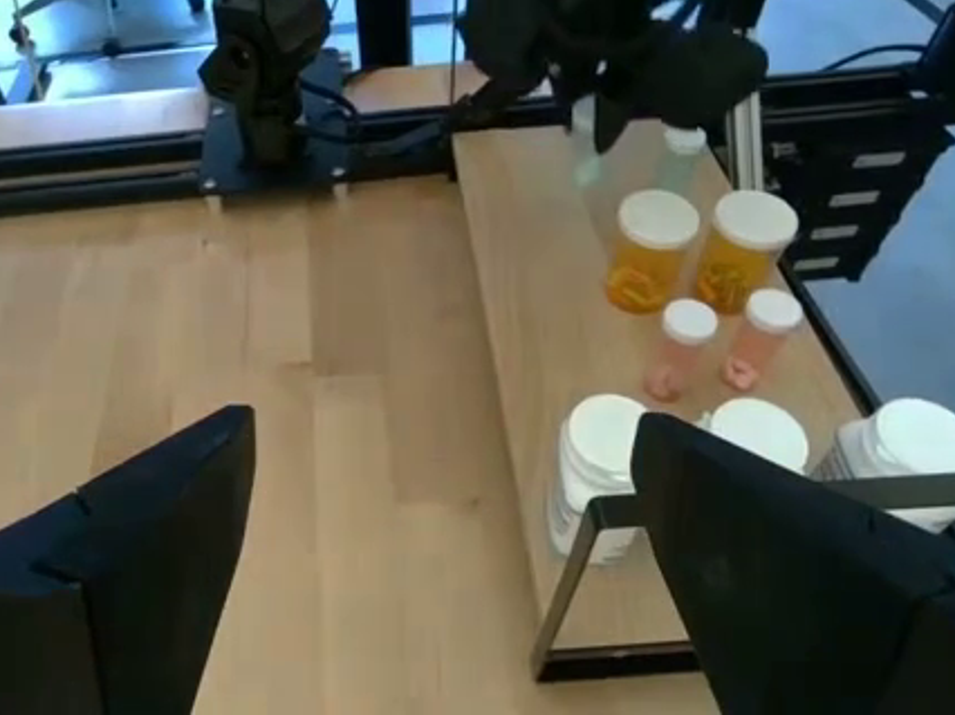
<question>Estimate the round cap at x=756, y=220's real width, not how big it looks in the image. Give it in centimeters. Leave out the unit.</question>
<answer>4.7</answer>
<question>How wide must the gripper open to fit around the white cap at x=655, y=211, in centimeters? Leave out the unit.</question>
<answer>4.5</answer>
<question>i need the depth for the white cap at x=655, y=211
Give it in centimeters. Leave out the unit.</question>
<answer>42.2</answer>
